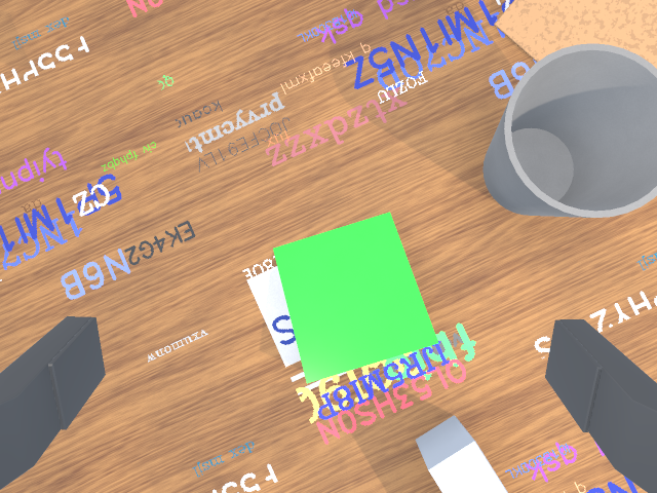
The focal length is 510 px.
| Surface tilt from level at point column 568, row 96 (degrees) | 81 deg |
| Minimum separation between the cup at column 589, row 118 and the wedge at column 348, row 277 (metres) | 0.057 meters |
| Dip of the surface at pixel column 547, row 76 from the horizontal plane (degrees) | 81 deg |
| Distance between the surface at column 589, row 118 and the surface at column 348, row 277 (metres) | 0.153 meters |
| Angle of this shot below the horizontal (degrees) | 85 deg |
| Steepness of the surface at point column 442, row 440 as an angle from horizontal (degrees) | 90 deg |
